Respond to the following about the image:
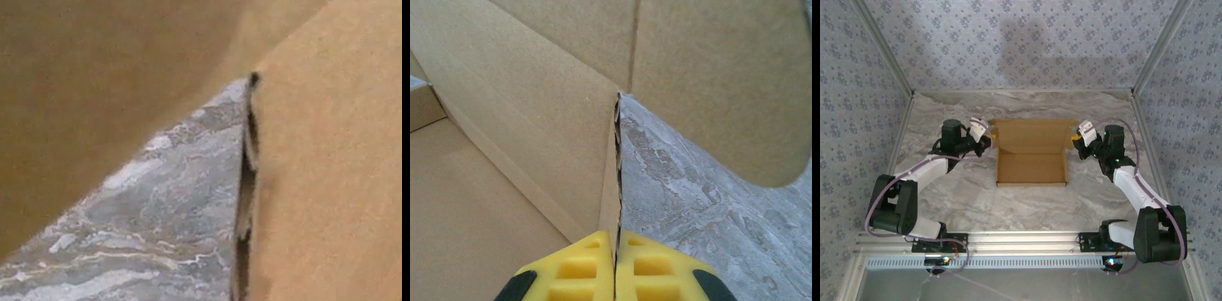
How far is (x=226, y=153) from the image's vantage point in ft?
1.183

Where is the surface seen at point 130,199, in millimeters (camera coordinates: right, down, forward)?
(-41, 29, 334)

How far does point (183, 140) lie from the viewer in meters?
0.372

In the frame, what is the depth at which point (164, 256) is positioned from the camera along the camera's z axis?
0.302m

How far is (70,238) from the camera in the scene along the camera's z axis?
0.314m

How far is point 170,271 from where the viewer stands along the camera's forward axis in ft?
0.967

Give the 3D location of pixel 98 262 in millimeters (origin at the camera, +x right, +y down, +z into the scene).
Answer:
(-55, 60, 301)

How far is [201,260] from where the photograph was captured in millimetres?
300

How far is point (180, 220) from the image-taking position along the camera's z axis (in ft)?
1.050

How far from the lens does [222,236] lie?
31.1cm

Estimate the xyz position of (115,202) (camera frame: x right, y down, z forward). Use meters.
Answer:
(-0.050, 0.031, 0.334)

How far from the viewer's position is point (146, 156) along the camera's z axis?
1.190ft
